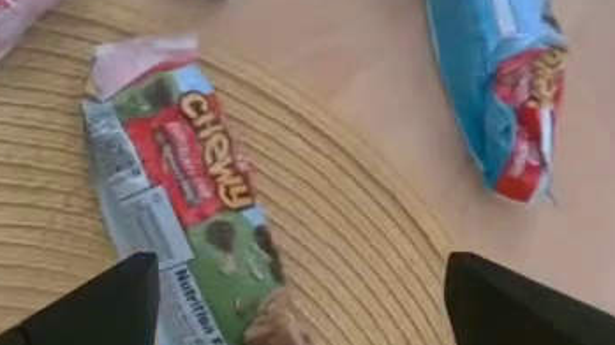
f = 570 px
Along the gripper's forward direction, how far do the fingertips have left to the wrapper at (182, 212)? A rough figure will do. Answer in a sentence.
I'd say 3 centimeters.
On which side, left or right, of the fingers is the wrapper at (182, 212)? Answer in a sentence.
That's left.
